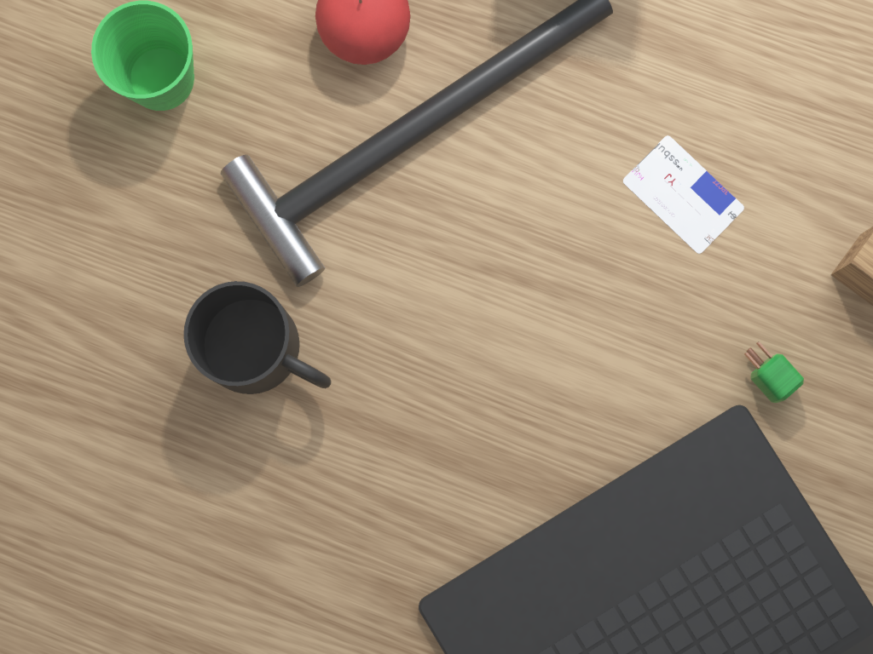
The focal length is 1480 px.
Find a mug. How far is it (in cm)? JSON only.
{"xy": [245, 340], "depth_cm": 117.0}
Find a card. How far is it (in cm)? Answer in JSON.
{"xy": [683, 194], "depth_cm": 118.7}
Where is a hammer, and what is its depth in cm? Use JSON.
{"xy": [393, 140], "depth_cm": 116.8}
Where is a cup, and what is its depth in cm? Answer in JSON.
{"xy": [145, 54], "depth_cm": 119.8}
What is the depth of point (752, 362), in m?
1.148
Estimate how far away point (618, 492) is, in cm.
114.7
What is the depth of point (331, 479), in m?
1.161
